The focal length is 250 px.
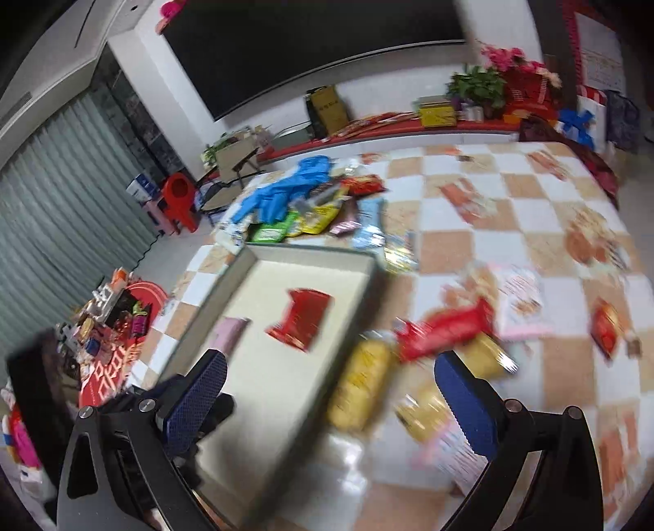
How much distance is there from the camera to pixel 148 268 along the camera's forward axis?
6.900ft

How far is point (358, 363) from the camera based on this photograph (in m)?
0.198

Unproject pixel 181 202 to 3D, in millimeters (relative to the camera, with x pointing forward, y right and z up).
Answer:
(1869, -1307, 680)

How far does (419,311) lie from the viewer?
22.4 cm

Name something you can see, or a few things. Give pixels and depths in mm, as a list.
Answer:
- yellow packet (359, 384): 185 mm

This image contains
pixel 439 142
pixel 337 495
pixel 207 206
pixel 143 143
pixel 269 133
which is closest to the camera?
pixel 337 495

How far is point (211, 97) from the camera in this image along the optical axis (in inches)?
54.58

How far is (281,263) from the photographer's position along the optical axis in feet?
1.122

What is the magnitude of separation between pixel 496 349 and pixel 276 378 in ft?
0.652

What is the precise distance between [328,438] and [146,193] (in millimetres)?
2862

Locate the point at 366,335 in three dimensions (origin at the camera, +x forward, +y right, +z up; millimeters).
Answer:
(230, 34, -52)

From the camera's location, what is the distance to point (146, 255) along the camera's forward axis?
7.792ft

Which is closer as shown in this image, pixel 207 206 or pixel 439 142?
pixel 439 142

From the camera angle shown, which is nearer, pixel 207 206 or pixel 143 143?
pixel 207 206

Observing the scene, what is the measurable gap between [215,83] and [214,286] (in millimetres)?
1853

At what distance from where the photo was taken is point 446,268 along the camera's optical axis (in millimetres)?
239

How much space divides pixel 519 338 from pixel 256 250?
339 mm

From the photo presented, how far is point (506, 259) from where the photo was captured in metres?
0.214
